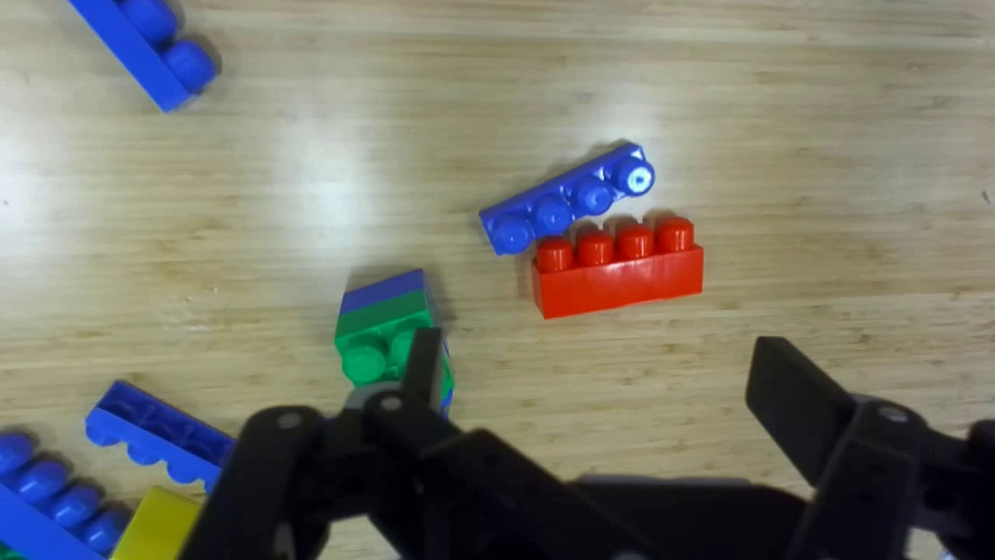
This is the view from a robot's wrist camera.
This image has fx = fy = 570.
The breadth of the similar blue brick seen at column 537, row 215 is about 1.3 inches.
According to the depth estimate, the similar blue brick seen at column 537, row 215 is 15.6 inches from the camera.
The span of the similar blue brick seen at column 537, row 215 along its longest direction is 4.9 inches.
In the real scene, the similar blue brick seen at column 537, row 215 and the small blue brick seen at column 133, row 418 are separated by 12.8 inches, point to point.
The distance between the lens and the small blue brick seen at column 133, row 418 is 16.3 inches.
